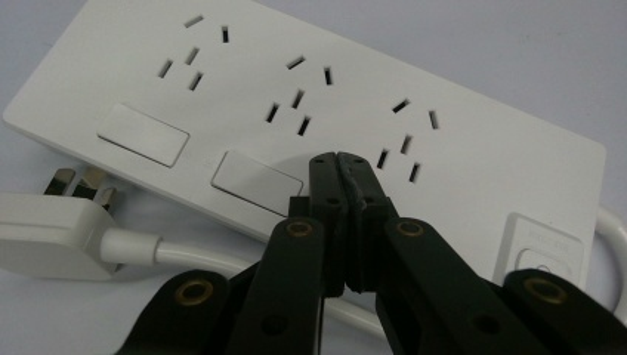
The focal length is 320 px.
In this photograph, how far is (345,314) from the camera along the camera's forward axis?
0.113m

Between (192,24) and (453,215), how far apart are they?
0.123m

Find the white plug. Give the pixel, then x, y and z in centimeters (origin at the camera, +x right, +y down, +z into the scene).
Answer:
(52, 228), at (-7.6, 1.5, 9.2)

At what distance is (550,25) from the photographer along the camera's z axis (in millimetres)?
170

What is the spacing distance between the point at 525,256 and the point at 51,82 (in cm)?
17.9

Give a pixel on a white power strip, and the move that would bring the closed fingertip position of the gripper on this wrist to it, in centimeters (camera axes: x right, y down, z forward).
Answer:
[311,96], offset (-1.1, -3.2, 1.0)

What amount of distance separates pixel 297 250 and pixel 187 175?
62 millimetres

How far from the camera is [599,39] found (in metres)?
0.170

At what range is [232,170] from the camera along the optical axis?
0.364 ft

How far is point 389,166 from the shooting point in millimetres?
117

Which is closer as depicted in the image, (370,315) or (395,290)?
(395,290)

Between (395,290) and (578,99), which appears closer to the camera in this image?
(395,290)

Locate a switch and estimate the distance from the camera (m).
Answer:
[255,181], 0.111 m

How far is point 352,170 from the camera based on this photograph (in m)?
0.089

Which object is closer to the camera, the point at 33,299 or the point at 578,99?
the point at 33,299

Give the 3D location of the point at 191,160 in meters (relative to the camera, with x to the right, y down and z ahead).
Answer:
(-0.042, -0.006, 0.111)

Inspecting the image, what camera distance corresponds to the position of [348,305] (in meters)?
0.114

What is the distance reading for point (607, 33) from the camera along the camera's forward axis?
17.2 centimetres

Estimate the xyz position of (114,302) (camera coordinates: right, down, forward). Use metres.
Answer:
(-0.075, 0.047, 0.120)
